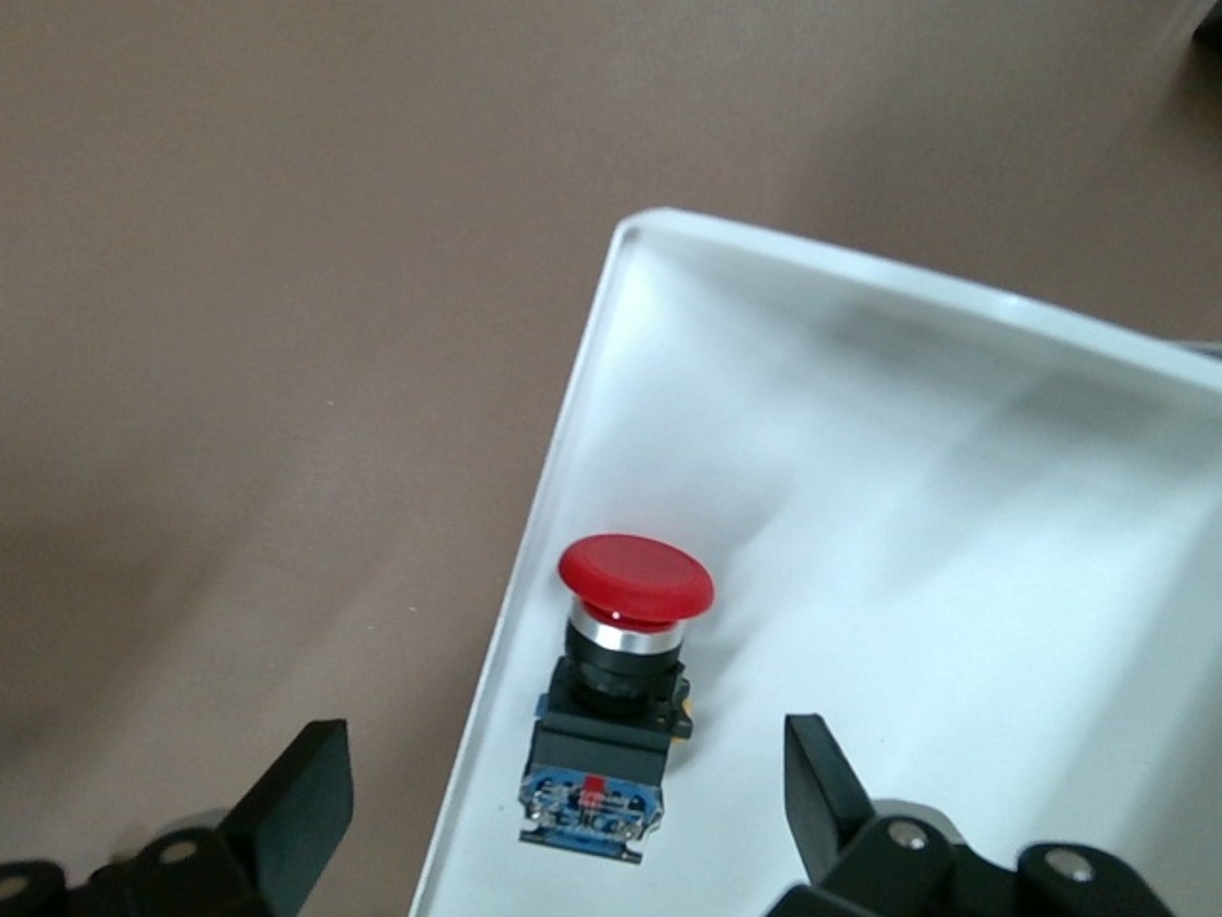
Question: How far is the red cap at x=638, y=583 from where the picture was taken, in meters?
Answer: approximately 0.178 meters

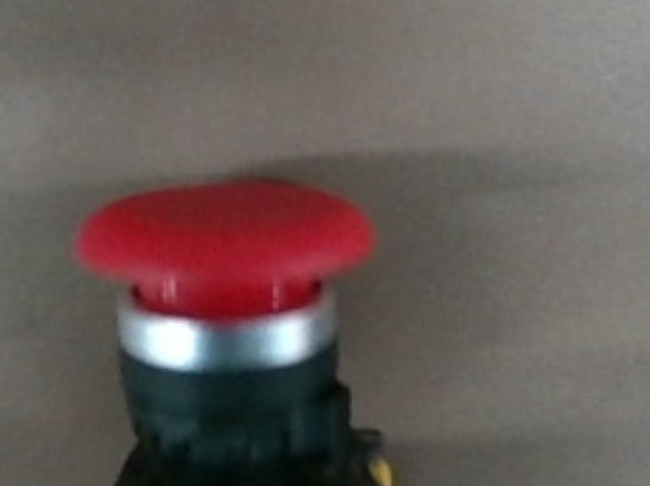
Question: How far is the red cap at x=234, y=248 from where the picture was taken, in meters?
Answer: approximately 0.140 meters

